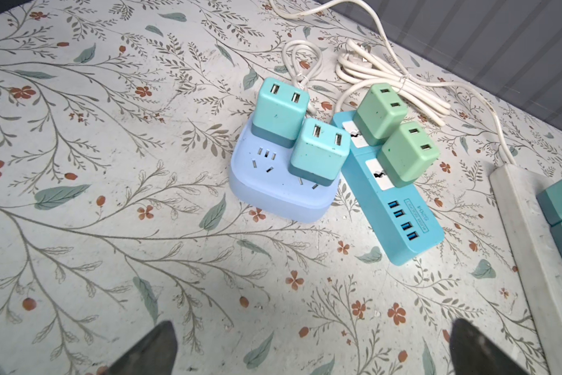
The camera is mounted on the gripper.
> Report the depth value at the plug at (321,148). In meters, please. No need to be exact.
0.21 meters.
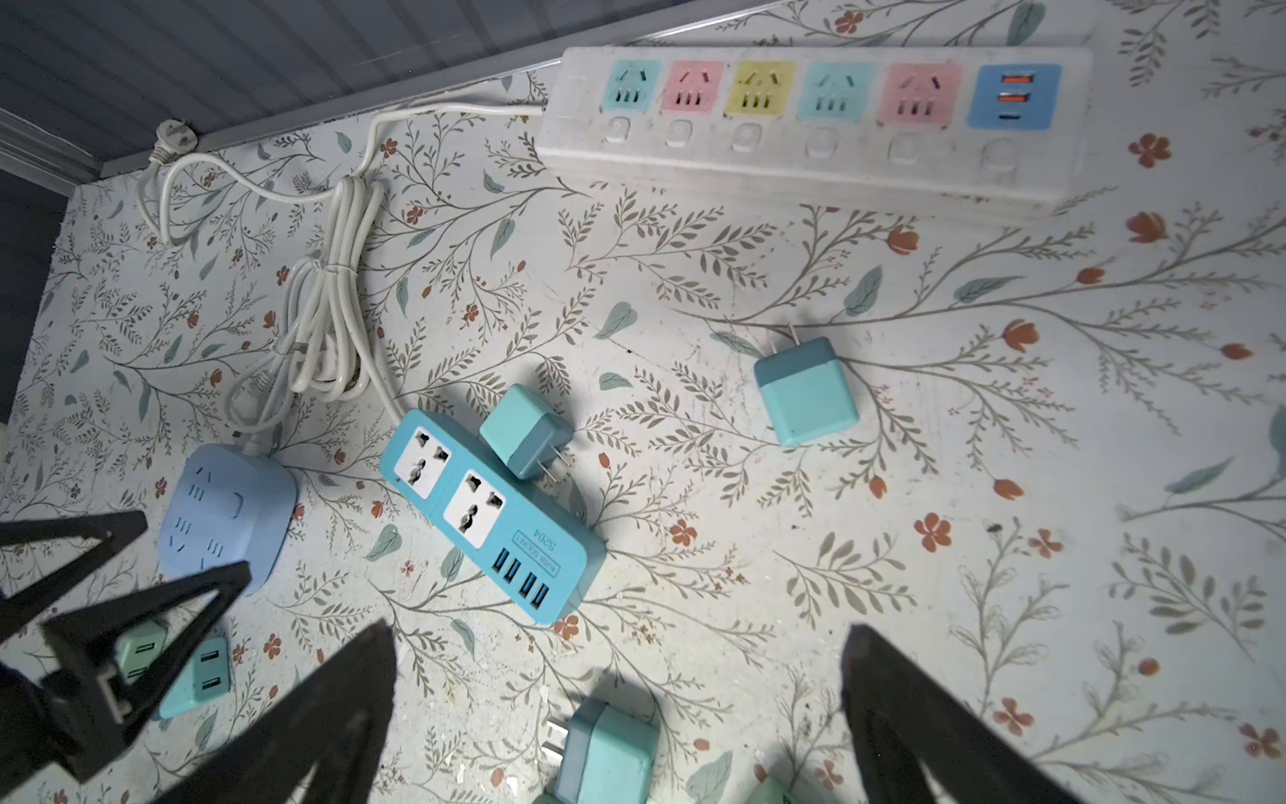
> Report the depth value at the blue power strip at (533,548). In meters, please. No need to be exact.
0.26 meters.
